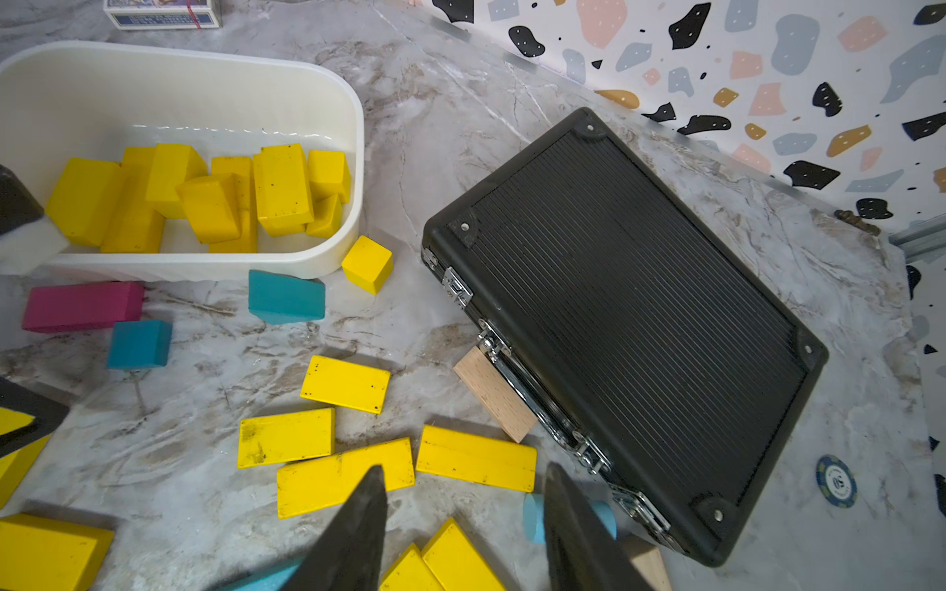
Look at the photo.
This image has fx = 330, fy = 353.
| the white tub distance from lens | 10 in |
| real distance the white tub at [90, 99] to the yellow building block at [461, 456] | 15 in |
